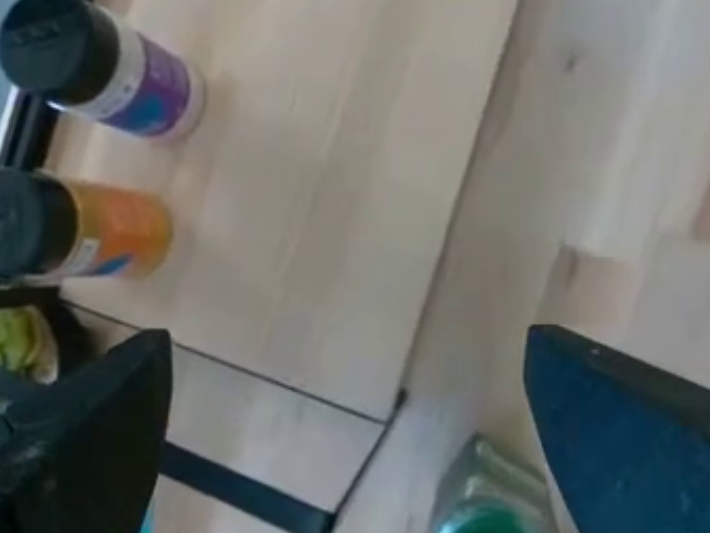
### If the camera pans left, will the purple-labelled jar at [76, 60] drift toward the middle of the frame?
yes

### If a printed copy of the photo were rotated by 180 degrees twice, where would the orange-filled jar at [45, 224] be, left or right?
left

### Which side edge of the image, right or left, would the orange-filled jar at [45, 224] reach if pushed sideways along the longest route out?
right

